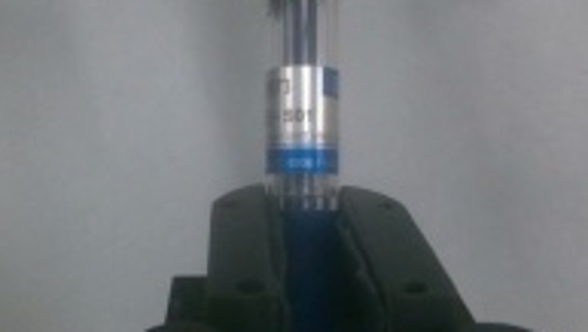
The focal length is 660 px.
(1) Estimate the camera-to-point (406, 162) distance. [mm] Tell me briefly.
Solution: The range from the camera to point (406, 162) is 164 millimetres.
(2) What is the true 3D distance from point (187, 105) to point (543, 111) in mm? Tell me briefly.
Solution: The estimated distance from point (543, 111) to point (187, 105) is 88 millimetres.
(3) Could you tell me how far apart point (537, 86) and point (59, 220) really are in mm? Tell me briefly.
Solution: The distance separating point (537, 86) and point (59, 220) is roughly 123 millimetres.
